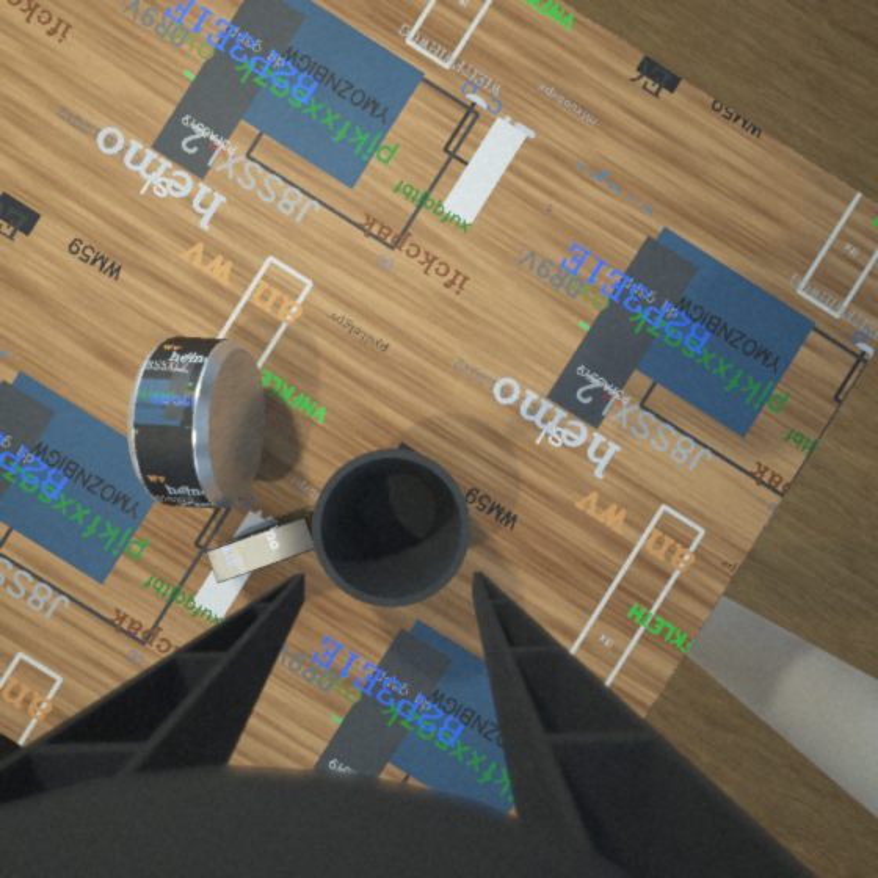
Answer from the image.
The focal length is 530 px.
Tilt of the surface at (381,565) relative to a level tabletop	74 degrees
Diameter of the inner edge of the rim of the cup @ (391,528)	66mm
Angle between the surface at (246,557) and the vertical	90 degrees
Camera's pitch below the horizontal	89 degrees
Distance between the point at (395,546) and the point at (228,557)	91mm
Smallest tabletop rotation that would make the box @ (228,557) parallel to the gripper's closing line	19 degrees
